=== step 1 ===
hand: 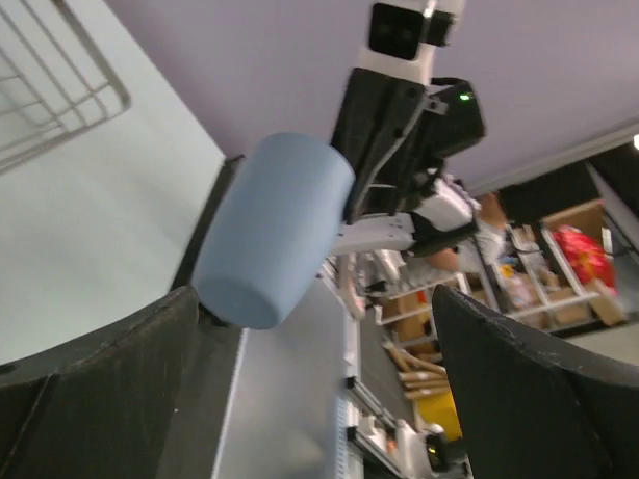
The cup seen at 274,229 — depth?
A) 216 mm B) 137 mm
A
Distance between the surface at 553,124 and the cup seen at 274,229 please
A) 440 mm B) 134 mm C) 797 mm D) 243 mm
C
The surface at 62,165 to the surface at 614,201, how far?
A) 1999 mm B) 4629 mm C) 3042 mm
B
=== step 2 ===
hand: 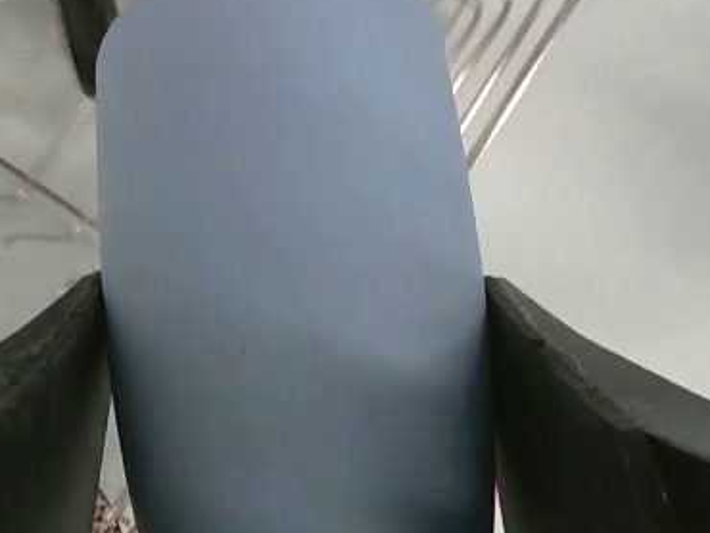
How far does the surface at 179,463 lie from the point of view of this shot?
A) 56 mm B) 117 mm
B
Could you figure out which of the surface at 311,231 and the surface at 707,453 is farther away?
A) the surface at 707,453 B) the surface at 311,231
B
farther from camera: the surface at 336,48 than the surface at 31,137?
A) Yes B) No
B
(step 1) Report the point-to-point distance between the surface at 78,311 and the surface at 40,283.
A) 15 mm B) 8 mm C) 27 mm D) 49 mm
D
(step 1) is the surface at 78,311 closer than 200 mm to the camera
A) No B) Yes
A
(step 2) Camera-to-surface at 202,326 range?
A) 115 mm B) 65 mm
A
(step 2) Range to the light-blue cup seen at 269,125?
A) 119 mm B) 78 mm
A
